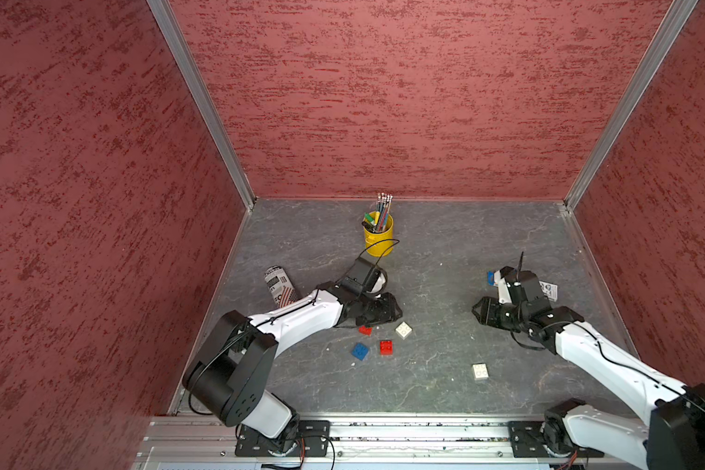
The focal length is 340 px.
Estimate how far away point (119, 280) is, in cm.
68.2
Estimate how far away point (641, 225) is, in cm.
92.2
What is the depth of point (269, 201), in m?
1.23
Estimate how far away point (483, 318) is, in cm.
77.4
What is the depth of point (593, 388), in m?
0.83
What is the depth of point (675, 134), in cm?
81.3
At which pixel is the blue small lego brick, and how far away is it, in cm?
(359, 350), 87.3 cm
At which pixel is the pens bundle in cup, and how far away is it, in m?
(376, 222), 1.018 m
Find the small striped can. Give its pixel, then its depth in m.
(281, 288), 0.962 m
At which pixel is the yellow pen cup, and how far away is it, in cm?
(379, 245), 102.1 cm
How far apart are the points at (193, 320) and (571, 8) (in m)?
1.24
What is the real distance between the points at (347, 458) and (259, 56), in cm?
99.1
